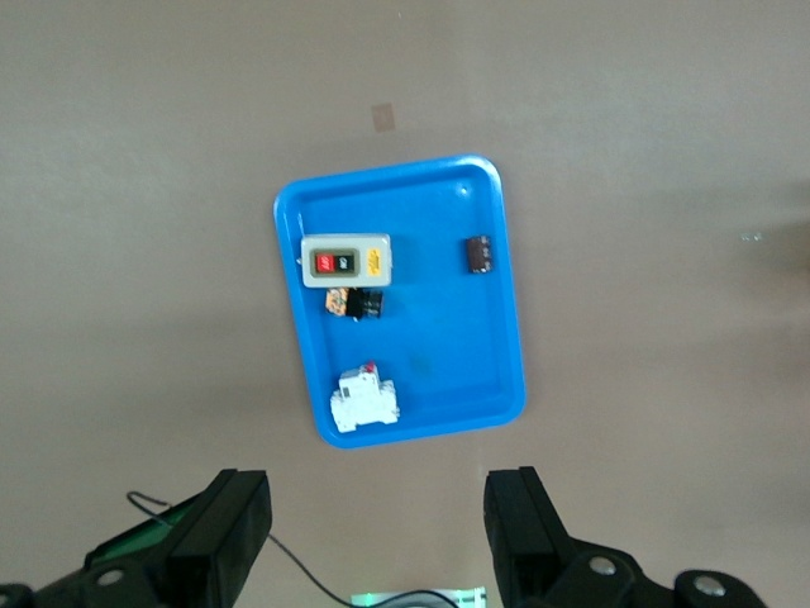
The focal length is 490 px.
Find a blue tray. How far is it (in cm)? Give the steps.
Position in the image: (446, 338)
Opposite edges: (382, 168), (424, 436)
Apparent size = √((424 - 382)² + (436 - 168)²) = 271 px
Physical size ≈ 32.9 cm
Depth = focal length · physical size / apparent size = 490 · 32.9 / 271 = 59.5 cm
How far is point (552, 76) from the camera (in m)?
0.566
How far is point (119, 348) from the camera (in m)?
0.618
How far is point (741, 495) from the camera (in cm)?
67.6
